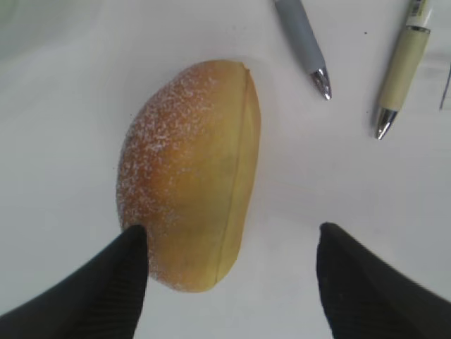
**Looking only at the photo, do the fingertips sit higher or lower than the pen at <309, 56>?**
Lower

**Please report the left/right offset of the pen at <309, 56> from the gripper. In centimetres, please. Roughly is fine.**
Right: 4 cm

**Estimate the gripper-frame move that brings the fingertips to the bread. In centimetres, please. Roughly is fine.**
Left: 2 cm, up: 3 cm, forward: 3 cm

